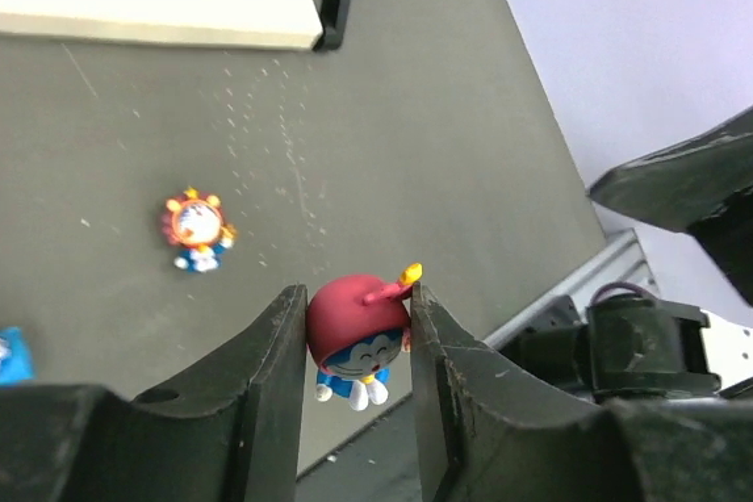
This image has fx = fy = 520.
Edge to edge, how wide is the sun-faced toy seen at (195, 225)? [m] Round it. 0.03 m.
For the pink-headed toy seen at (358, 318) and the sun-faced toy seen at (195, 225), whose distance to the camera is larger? The sun-faced toy.
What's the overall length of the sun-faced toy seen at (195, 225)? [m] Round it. 0.05 m.
